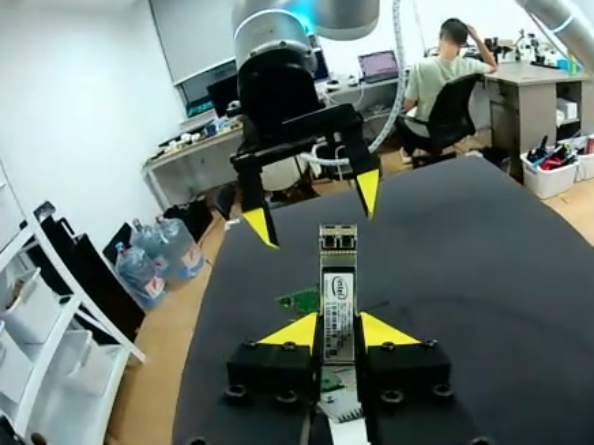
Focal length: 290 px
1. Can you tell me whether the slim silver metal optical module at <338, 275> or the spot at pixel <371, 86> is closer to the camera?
the slim silver metal optical module at <338, 275>
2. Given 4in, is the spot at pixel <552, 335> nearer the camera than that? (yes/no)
no
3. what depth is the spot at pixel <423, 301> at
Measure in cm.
around 36.0cm
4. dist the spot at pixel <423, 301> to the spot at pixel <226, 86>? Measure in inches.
around 110.7in
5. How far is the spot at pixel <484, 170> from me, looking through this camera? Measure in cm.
around 56.0cm
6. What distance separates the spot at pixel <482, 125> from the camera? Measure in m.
around 2.427m
